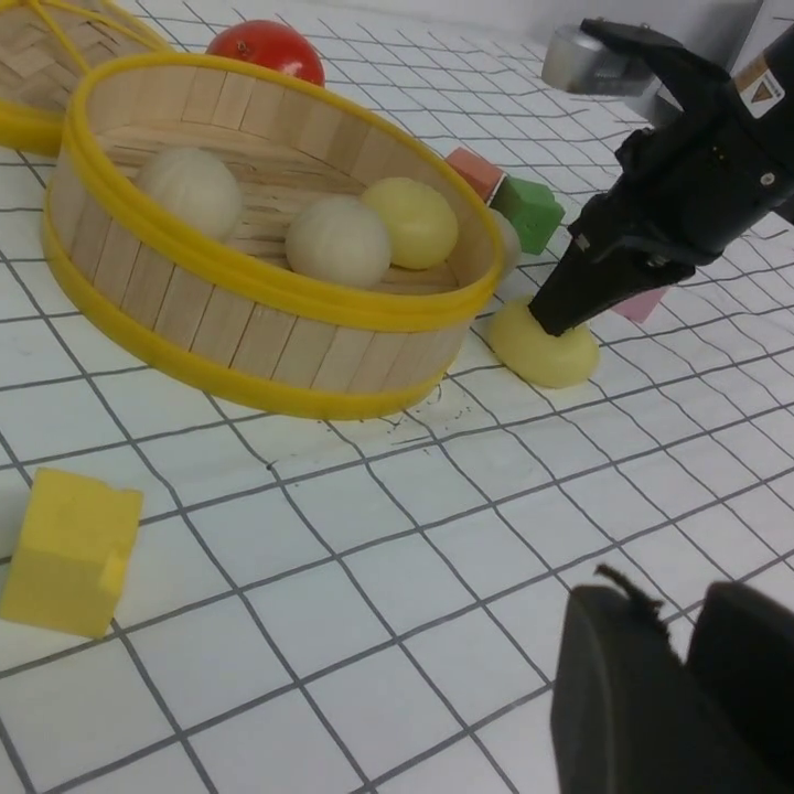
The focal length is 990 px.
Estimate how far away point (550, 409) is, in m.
0.517
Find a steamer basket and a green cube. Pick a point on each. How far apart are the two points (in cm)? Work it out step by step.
Steamer basket: pixel (272, 291), depth ~ 39.3 cm
Green cube: pixel (527, 211), depth ~ 62.0 cm
Offset in the image plane ~ 17.5 cm
Depth offset = 62.0 - 39.3 = 22.7 cm
Total distance = sqrt(offset in the image plane**2 + depth offset**2) = sqrt(17.5**2 + 22.7**2) = 28.7 cm
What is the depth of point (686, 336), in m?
0.648
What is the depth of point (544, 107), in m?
0.905
